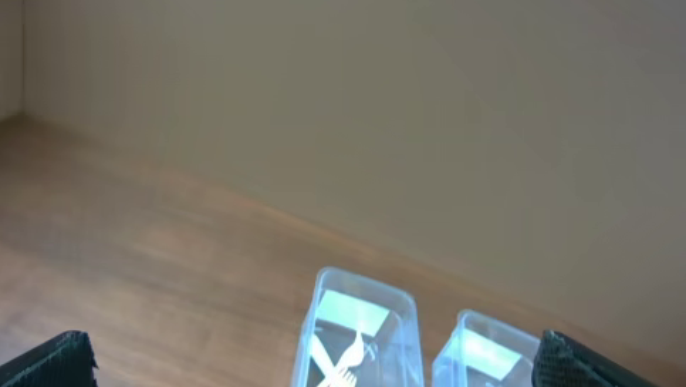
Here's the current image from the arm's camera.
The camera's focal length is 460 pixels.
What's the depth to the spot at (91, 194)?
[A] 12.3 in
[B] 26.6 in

B

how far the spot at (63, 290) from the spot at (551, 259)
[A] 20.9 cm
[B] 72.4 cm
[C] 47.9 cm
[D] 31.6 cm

B

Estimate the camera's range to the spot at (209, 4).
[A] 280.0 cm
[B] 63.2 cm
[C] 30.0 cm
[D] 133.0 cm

B

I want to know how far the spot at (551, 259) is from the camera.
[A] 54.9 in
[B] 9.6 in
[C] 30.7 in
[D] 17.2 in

C

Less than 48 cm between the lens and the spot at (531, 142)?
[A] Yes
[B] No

B

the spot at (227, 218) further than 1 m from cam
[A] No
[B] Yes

A

